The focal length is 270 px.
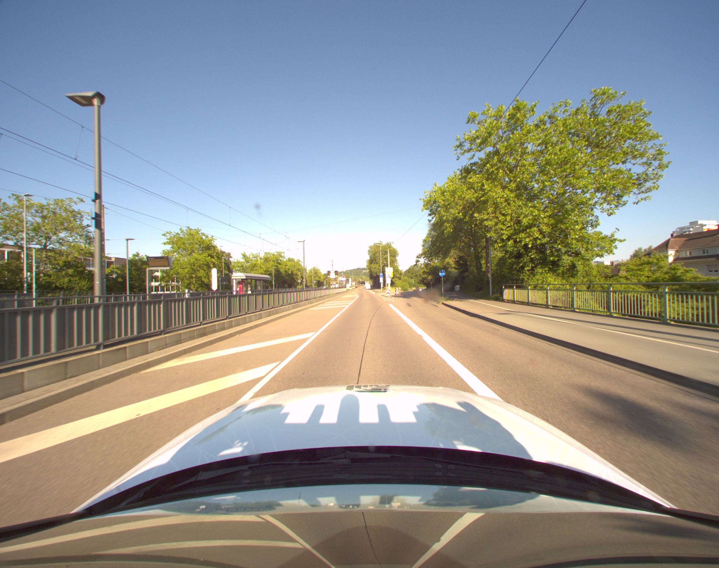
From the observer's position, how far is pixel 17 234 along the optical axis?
2458 cm

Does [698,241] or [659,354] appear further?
[698,241]

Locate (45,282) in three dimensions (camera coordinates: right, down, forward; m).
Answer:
(-30.34, 0.04, 25.62)

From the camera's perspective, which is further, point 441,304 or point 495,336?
point 441,304

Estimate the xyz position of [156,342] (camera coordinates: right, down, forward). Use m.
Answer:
(-4.53, 1.29, 5.86)

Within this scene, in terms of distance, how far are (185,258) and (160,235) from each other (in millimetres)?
6110

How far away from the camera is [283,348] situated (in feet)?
22.1

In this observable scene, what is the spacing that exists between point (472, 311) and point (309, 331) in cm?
970

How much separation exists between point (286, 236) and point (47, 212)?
74.1 ft

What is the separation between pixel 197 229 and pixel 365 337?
51.4 meters

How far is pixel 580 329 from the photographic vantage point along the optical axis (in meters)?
8.06

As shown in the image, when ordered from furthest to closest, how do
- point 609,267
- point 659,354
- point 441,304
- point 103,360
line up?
point 441,304
point 609,267
point 659,354
point 103,360

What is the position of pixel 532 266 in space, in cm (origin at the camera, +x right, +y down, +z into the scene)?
(1147, -111, 1840)

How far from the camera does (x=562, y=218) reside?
1620cm

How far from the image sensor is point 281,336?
8.37 meters

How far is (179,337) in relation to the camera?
6620 millimetres

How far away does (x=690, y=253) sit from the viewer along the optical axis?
47.1 meters

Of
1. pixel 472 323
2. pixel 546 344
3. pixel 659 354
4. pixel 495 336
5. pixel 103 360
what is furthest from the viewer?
pixel 472 323

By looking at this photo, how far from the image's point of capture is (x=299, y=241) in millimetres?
21051

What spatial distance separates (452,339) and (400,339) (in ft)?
4.74

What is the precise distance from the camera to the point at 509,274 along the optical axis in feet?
68.4

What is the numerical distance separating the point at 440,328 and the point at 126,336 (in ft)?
28.2
